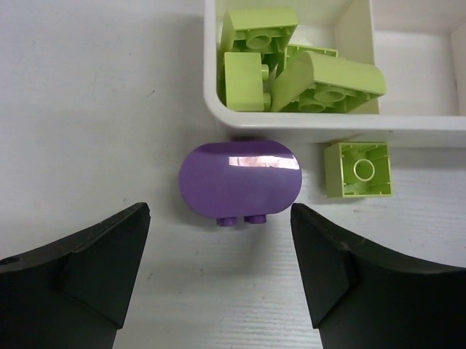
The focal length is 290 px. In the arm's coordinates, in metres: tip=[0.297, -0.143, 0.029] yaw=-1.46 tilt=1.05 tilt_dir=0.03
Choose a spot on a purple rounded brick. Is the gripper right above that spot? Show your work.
Purple rounded brick: pixel (250, 179)
Spot straight below the gripper: (223, 209)
Offset right in the picture ≈ 0.012 m
Offset up in the picture ≈ 0.014 m
Picture right, in the arm's axes = (cos(yaw), sin(yaw)) = (cos(-1.46), sin(-1.46)) = (0.111, -0.994)
Picture up, in the arm's axes = (-sin(yaw), cos(yaw)) = (0.994, 0.111)
Move = offset right · picture right + offset up · picture up = 0.012 · (0.111, -0.994) + 0.014 · (0.994, 0.111) = (0.015, -0.010) m
Goal = tip + move = (0.297, -0.143) + (0.015, -0.010) = (0.312, -0.153) m
Length of the move = √(0.015² + (-0.010)²) = 0.018 m
Lined up (within 0.02 m)? 0.018 < 0.02, so yes
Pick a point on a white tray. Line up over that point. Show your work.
White tray: pixel (413, 39)
Spot straight below the gripper: (223, 209)
Offset right in the picture ≈ 0.134 m
Offset up in the picture ≈ 0.119 m
Picture right, in the arm's axes = (cos(yaw), sin(yaw)) = (cos(-1.46), sin(-1.46)) = (0.111, -0.994)
Picture up, in the arm's axes = (-sin(yaw), cos(yaw)) = (0.994, 0.111)
Move = offset right · picture right + offset up · picture up = 0.134 · (0.111, -0.994) + 0.119 · (0.994, 0.111) = (0.133, -0.120) m
Goal = tip + move = (0.297, -0.143) + (0.133, -0.120) = (0.430, -0.263) m
Length of the move = √(0.133² + (-0.120)²) = 0.179 m
Lined up before moving (within 0.02 m)? 0.179 ≥ 0.02, so no
